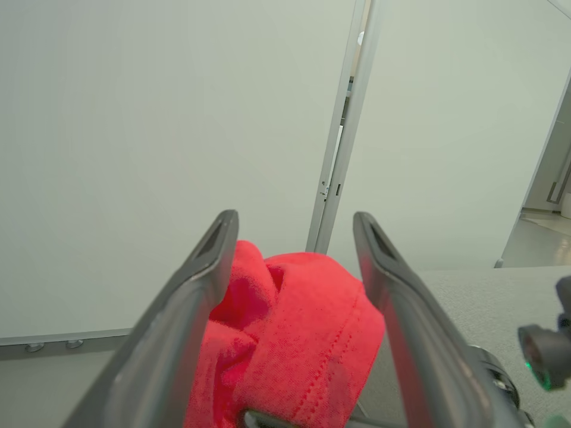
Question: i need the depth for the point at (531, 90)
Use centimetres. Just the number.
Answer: 105.6

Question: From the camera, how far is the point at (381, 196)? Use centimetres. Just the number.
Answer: 94.7

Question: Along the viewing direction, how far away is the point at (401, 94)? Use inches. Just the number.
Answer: 33.9

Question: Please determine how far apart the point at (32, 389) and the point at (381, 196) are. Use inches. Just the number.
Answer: 41.7

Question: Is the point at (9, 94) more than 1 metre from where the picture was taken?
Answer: no

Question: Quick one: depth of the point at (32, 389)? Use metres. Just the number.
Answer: 0.619

